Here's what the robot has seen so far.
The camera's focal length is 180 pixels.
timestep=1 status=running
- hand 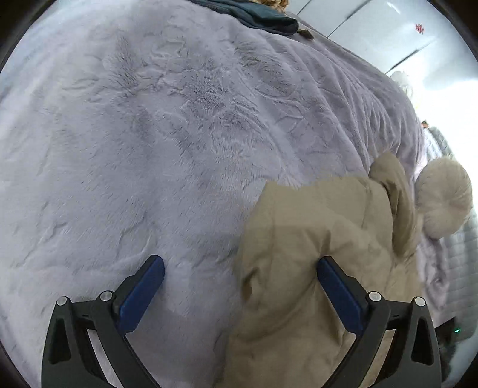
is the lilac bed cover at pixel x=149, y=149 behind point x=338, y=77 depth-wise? No.
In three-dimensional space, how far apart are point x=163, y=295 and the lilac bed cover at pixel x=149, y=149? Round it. 7 cm.
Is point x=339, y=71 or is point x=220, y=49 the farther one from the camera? Point x=339, y=71.
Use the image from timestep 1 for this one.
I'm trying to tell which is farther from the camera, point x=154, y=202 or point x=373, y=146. Point x=373, y=146.
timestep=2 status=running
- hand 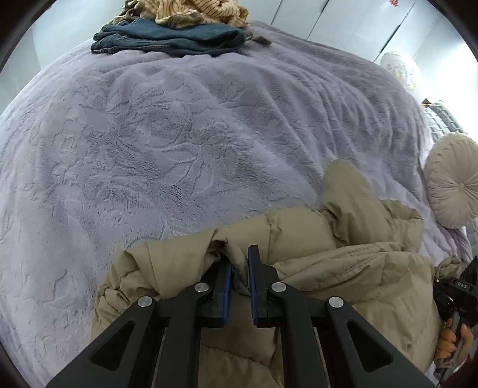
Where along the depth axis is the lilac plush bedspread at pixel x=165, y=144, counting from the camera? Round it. 16 cm.
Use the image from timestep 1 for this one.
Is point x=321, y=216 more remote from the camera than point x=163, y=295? Yes.
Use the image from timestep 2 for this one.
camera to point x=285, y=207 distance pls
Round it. 18 cm.
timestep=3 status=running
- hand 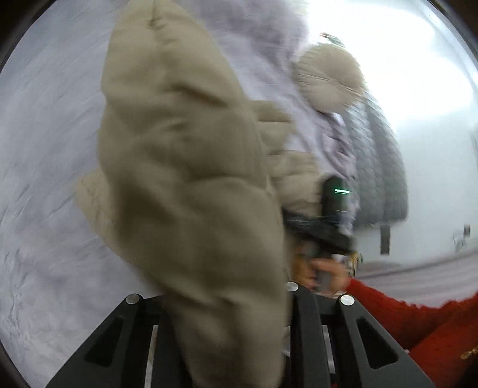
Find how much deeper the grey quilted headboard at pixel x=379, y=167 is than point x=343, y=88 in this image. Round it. 36 cm.
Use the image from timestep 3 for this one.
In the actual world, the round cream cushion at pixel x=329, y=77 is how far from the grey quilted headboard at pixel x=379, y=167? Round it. 78 cm.
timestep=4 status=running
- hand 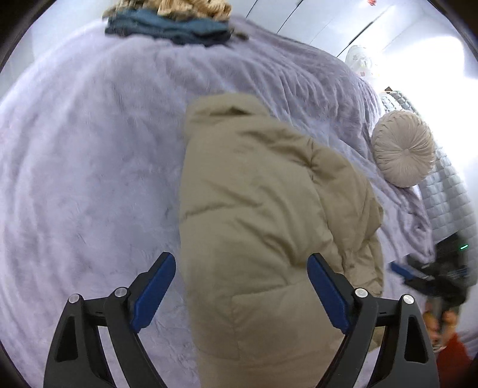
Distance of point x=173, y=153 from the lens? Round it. 25 cm.
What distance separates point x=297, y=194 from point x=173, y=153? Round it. 18 cm.
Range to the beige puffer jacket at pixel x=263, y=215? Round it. 15 cm.
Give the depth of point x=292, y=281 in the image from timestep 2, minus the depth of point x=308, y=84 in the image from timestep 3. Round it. -56 cm.
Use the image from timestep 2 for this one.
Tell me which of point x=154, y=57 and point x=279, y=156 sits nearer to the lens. Point x=279, y=156.
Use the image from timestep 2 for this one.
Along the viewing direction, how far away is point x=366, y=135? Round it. 33 cm.
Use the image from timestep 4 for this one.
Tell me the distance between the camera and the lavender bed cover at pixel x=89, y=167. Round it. 18 cm.
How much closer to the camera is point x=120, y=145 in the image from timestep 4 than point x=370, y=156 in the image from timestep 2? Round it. 15 cm.
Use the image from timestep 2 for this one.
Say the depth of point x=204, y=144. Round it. 17 cm.
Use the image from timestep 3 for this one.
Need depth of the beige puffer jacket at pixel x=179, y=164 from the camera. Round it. 8 cm.
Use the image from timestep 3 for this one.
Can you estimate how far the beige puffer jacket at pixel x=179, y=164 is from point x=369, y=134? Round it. 142 cm.
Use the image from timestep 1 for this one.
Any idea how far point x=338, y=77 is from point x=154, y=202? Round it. 26 cm.
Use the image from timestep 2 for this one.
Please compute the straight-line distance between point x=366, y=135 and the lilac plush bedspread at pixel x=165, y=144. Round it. 42 cm.
